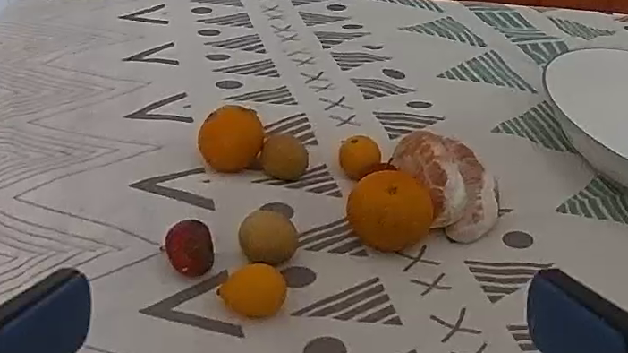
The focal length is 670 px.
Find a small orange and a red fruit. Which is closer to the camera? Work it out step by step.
Small orange: at (232, 134), depth ≈ 36.4 cm
Red fruit: at (187, 239), depth ≈ 29.6 cm
Compare the depths: 29.6 < 36.4
Answer: red fruit
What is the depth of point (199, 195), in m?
0.350
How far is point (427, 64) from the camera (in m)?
0.524
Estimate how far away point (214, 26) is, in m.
0.553
